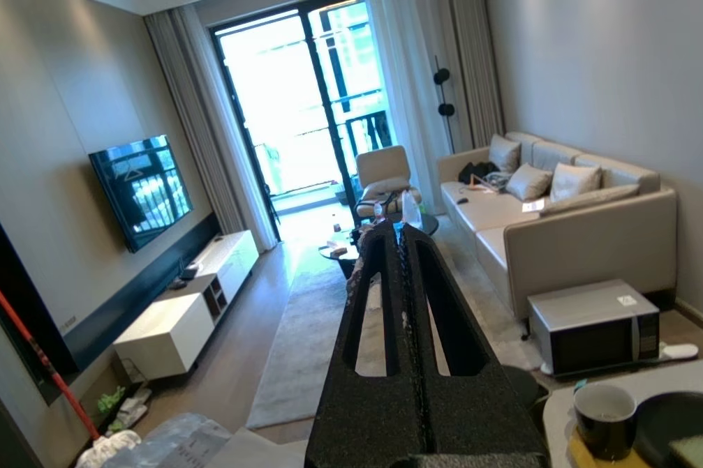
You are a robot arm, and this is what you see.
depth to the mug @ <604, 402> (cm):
75.4
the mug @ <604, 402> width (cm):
8.5
